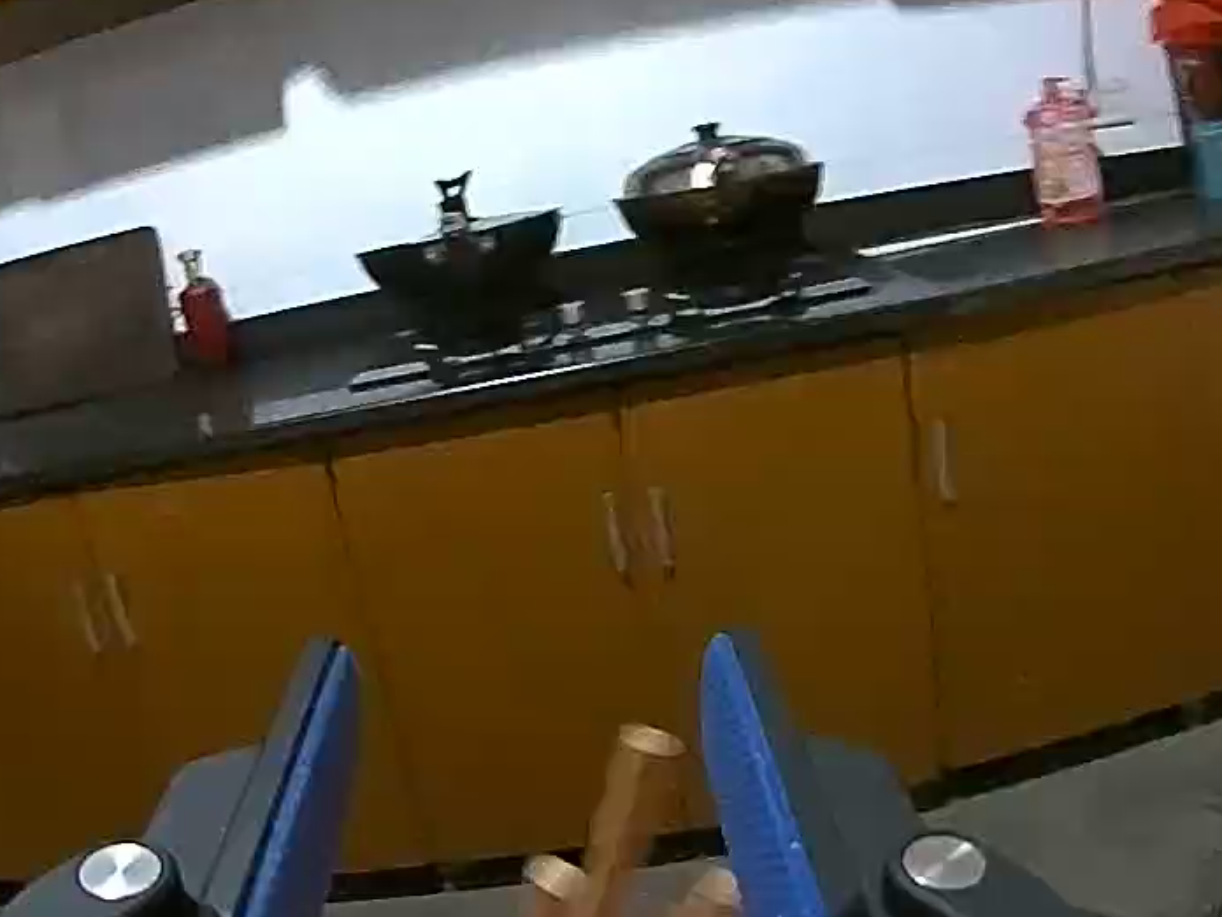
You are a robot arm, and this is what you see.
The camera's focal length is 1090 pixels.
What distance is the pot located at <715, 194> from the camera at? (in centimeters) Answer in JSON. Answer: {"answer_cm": 150.1}
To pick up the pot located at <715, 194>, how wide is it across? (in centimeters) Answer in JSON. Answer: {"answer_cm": 17.9}
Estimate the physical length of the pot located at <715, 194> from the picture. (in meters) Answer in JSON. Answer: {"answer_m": 0.260}
